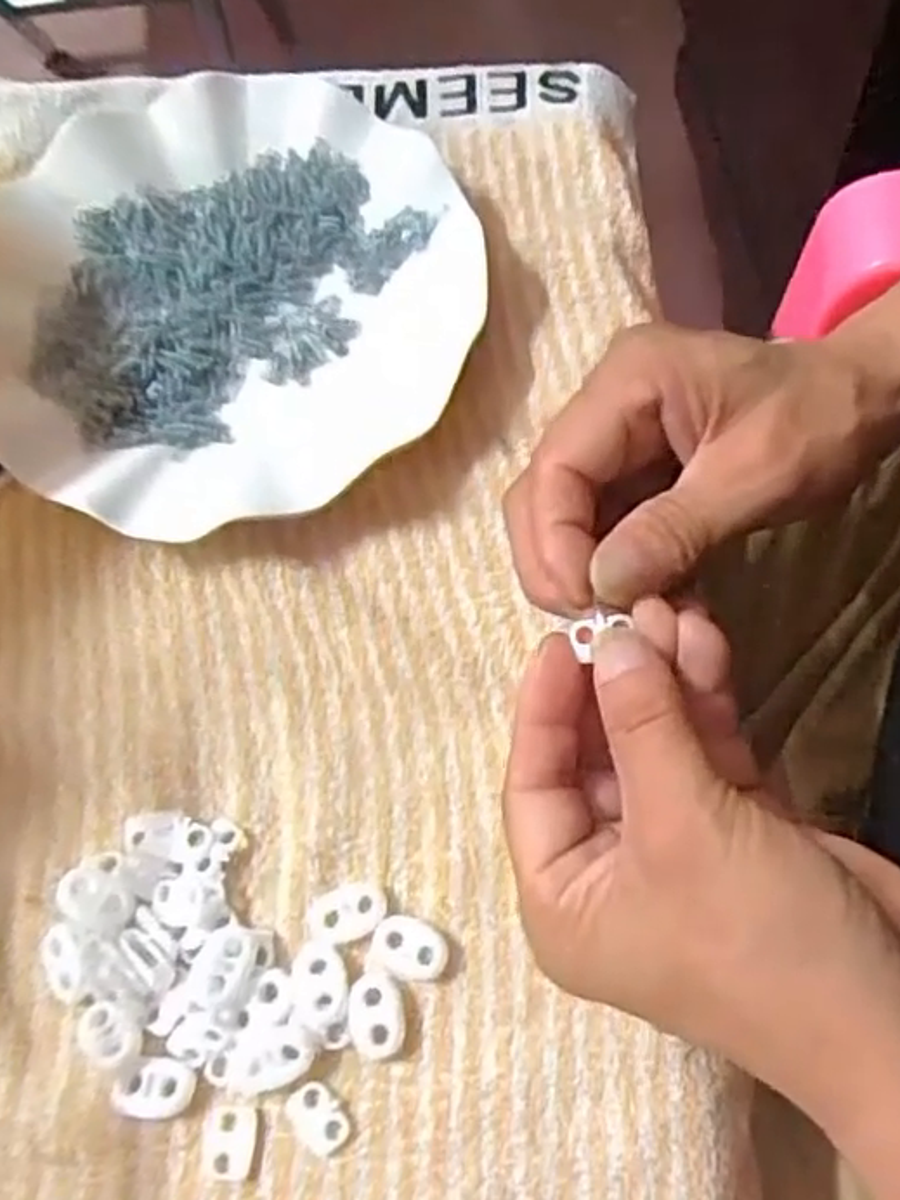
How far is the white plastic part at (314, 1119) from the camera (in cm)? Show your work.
Edges: (299, 1087), (339, 1151)
Actual size ≈ 2.1 cm
Size in pixels = √((339 − 299)² + (1151 − 1087)²) = 75 px
Focal length ≈ 970 px
Depth = focal length × actual size ÷ size in pixels = 970 × 2.1 ÷ 75 = 27.2 cm
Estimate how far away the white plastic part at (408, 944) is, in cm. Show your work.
Edges: (367, 951), (450, 951)
Actual size ≈ 2.4 cm
Size in pixels = 450 − 367 = 83 px
Depth = focal length × actual size ÷ size in pixels = 970 × 2.4 ÷ 83 = 28.0 cm
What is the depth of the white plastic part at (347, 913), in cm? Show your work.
Edges: (307, 913), (387, 913)
Actual size ≈ 2.4 cm
Size in pixels = 387 − 307 = 80 px
Depth = focal length × actual size ÷ size in pixels = 970 × 2.4 ÷ 80 = 29.1 cm
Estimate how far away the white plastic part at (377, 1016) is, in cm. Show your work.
Edges: (377, 971), (377, 1060)
Actual size ≈ 2.6 cm
Size in pixels = 1060 − 971 = 89 px
Depth = focal length × actual size ÷ size in pixels = 970 × 2.6 ÷ 89 = 28.3 cm
